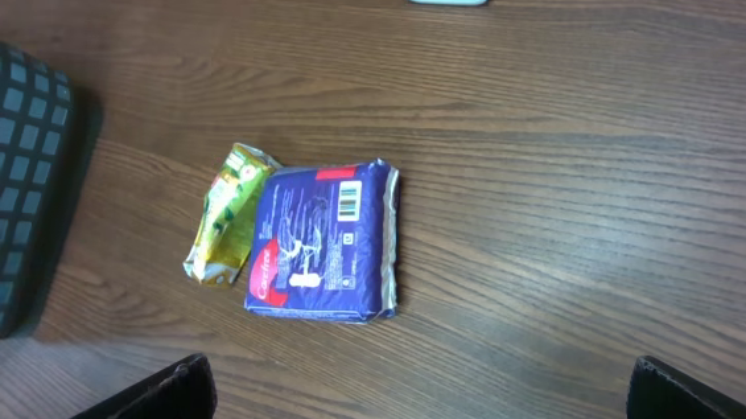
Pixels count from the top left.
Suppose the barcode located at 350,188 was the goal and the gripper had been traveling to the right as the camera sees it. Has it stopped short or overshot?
Overshot
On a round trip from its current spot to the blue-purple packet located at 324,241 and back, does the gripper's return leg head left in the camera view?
No
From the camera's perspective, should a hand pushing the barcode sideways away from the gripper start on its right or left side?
Right
